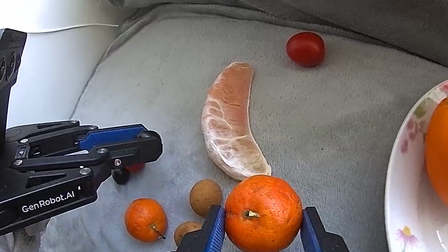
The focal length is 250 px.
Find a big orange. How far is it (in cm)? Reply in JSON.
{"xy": [263, 209], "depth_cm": 10.5}
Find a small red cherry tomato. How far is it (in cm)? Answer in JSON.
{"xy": [306, 47], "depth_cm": 18.4}
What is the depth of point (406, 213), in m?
0.121
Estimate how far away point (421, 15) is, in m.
0.133
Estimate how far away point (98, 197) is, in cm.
23.0
